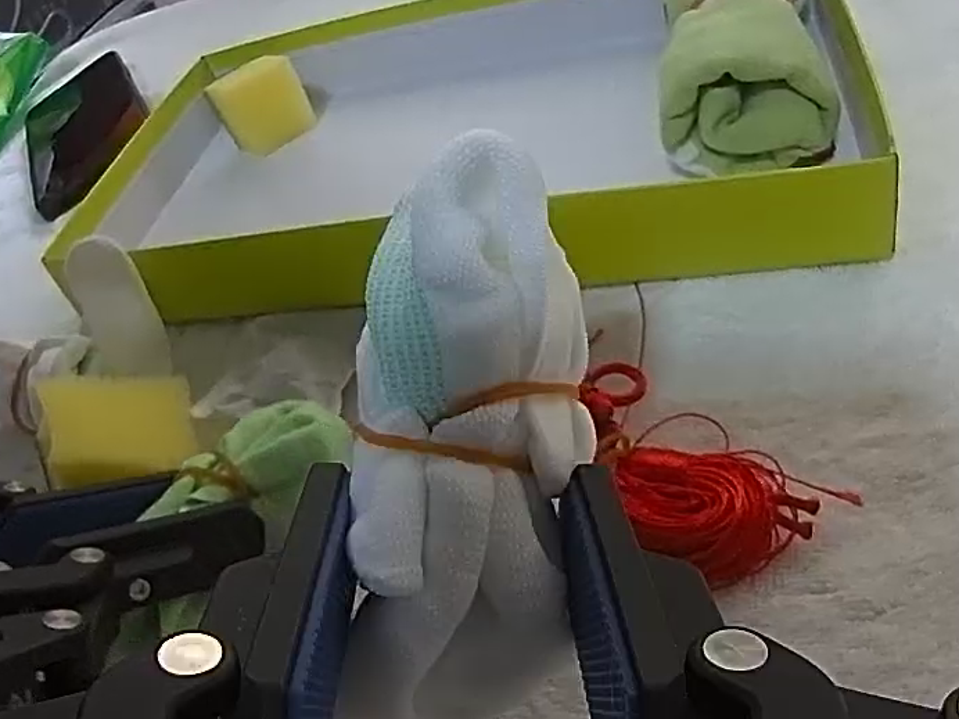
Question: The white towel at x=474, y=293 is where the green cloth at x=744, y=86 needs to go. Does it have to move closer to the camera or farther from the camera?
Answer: Closer

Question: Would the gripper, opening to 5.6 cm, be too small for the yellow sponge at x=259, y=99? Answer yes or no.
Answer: No

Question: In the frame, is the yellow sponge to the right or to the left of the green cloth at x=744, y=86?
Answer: Left

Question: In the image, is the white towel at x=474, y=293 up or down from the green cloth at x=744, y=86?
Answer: Down

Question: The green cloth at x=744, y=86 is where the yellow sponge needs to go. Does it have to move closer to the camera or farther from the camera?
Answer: Closer

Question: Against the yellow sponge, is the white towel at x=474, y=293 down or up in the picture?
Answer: Down

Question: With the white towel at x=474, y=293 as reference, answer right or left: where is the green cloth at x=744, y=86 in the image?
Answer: Right

